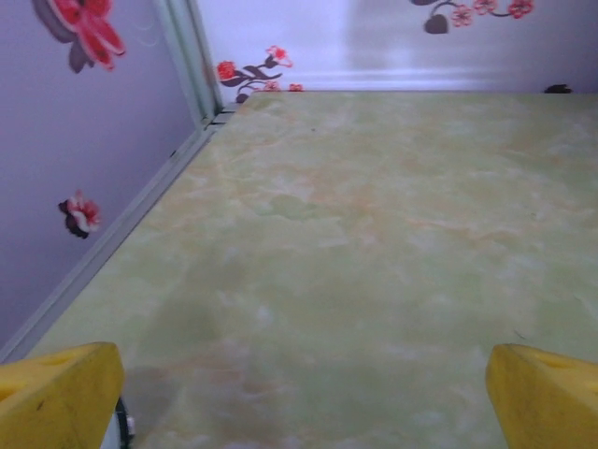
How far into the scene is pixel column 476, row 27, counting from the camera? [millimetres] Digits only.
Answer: 362
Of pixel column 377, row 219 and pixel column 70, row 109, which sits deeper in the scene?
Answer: pixel column 70, row 109
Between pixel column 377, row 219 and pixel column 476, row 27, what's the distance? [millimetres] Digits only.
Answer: 246
